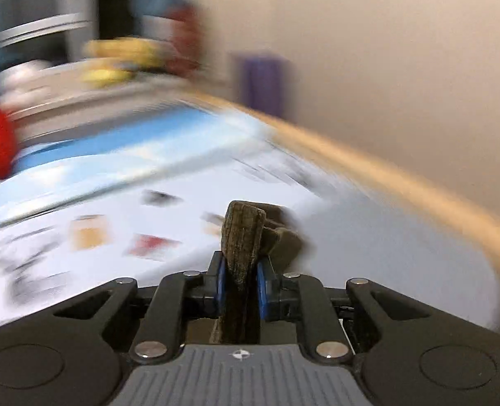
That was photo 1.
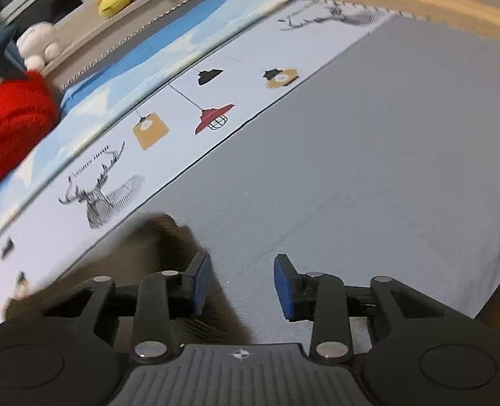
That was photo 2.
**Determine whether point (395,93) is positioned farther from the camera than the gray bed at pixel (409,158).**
Yes

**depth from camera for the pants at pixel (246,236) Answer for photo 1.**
11.5 cm

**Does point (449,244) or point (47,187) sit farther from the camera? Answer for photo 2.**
Point (47,187)

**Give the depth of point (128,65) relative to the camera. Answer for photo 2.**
89.5 cm

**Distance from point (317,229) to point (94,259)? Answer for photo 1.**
39.0 cm

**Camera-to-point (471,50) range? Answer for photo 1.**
62.0 cm

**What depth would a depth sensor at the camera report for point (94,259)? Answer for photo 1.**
48.0 cm

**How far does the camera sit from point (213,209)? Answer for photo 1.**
60.8 cm

